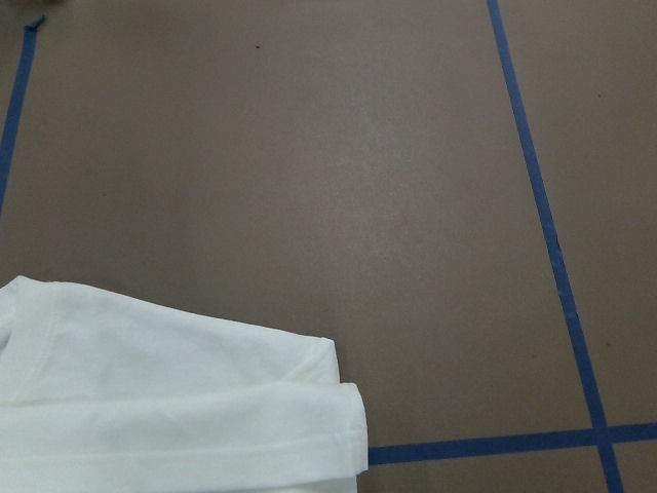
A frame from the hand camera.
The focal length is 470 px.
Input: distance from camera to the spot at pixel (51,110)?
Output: 0.363 metres.
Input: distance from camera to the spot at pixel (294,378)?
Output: 0.300 metres.
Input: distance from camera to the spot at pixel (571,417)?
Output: 0.303 metres.
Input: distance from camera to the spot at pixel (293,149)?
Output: 0.364 metres.
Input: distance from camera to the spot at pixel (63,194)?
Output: 0.338 metres.
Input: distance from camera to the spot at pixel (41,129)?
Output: 0.356 metres.
